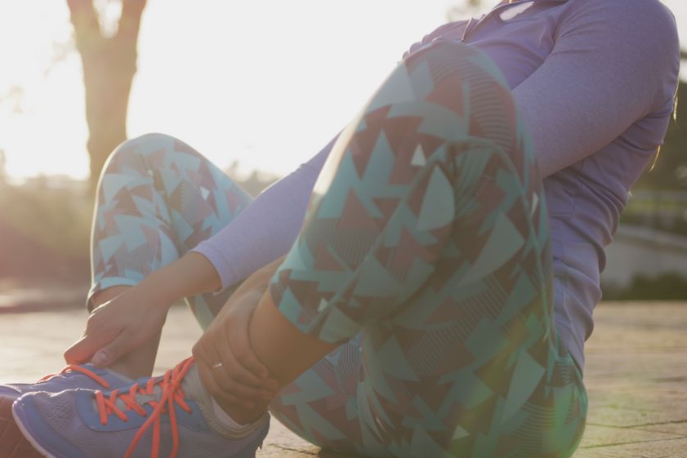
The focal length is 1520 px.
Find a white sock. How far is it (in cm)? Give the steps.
Position in the image: (215, 409)
Edges: (183, 378), (244, 436)
Size in the image = √((244 − 183)² + (436 − 378)²) = 84 px
Real size ≈ 8.5 cm
Depth = focal length × real size ÷ size in the image = 1520 × 8.5 ÷ 84 = 153.8 cm
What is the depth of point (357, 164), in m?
1.370
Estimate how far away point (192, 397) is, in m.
1.542
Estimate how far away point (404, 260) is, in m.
1.365
